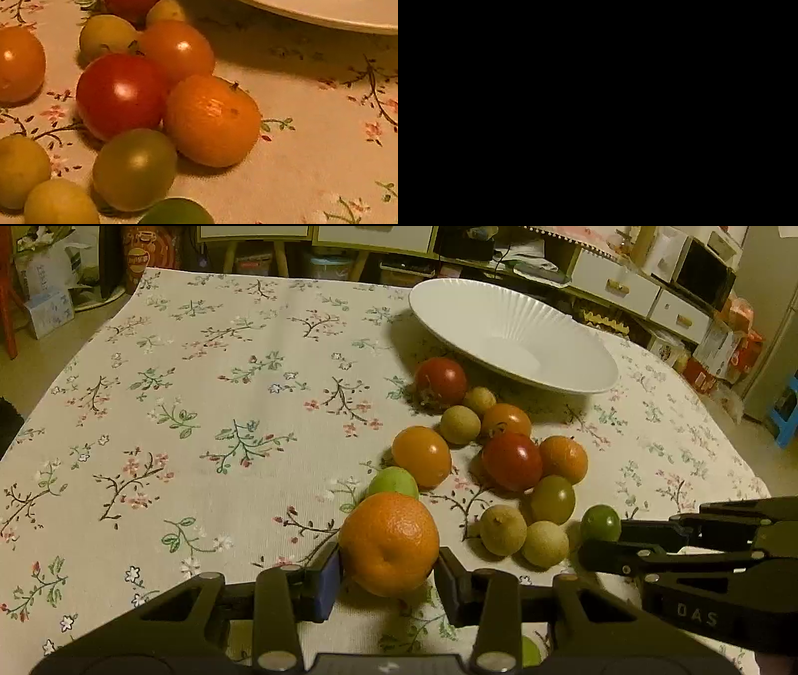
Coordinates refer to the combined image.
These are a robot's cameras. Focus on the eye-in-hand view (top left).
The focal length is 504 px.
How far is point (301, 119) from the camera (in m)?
0.21
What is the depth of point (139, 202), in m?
0.17
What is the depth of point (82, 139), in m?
0.21
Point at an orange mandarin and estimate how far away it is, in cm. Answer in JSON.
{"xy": [212, 121], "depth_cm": 17.9}
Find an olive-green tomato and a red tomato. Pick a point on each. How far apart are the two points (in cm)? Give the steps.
Olive-green tomato: at (134, 168), depth: about 17.3 cm
Red tomato: at (121, 95), depth: about 19.0 cm
Difference across the image: about 2.8 cm
Depth difference = 19.0 - 17.3 = 1.7 cm
Total distance = sqrt(difference across the image^2 + depth difference^2) = sqrt(2.8^2 + 1.7^2) = 3.3 cm
